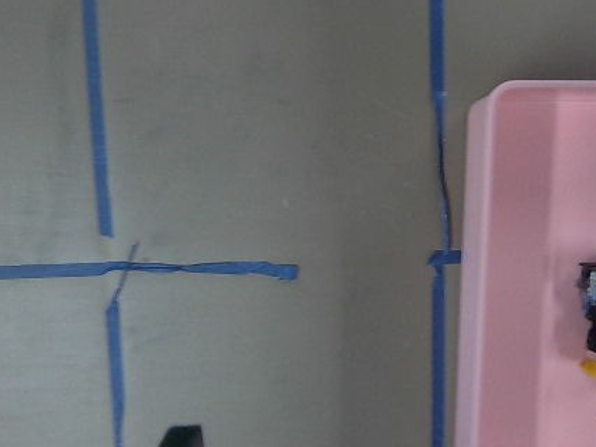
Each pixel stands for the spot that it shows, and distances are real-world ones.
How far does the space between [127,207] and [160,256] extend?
0.04 m

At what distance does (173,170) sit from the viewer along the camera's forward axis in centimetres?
46.4

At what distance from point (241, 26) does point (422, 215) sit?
181 millimetres

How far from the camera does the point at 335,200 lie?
0.46 m

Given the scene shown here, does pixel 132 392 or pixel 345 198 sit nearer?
pixel 345 198

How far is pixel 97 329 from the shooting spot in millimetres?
488

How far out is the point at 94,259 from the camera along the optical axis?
0.48 metres

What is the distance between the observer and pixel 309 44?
442mm

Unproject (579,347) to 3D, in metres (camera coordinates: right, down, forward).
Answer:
(0.205, 0.091, 0.464)

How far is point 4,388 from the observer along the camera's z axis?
19.70 inches

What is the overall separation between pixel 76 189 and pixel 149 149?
59 millimetres

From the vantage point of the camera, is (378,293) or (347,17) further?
(378,293)

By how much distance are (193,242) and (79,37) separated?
0.524 feet

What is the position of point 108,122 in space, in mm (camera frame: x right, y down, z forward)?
(-130, -70, 461)

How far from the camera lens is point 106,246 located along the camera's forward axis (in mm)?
477

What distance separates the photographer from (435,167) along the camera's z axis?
45.1cm

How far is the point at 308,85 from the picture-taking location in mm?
447

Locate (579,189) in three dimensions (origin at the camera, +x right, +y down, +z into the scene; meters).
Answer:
(0.198, -0.024, 0.445)

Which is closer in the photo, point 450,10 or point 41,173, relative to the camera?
point 450,10

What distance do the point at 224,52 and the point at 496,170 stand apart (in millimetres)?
205

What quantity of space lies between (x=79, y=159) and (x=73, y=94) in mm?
45
